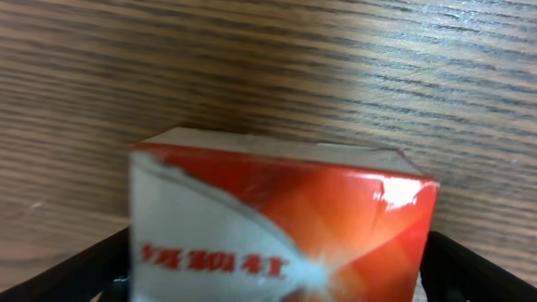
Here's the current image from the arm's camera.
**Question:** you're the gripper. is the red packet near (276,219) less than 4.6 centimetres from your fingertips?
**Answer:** Yep.

